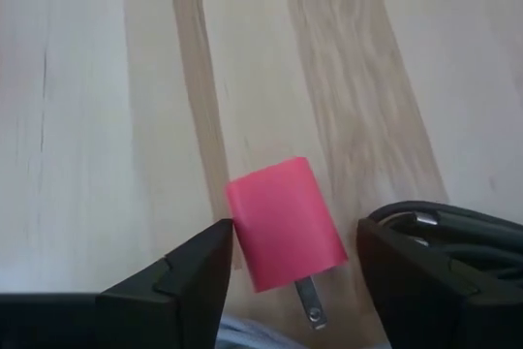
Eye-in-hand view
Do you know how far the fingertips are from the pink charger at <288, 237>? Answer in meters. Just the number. 0.008
